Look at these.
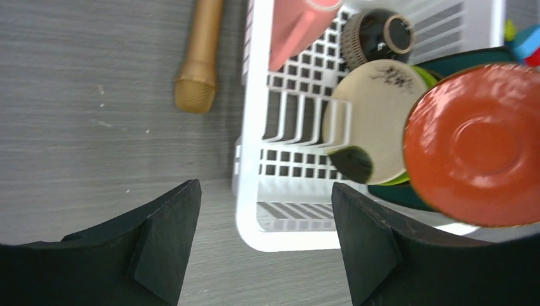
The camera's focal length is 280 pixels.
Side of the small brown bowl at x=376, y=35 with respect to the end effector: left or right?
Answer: Right
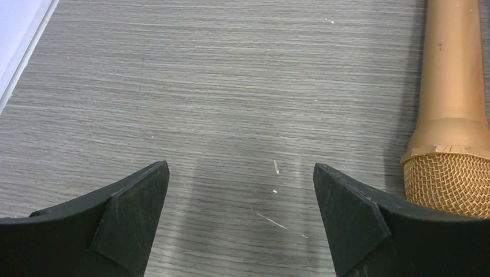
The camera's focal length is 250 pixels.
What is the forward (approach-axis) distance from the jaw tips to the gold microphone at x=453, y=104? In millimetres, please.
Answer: 33 mm
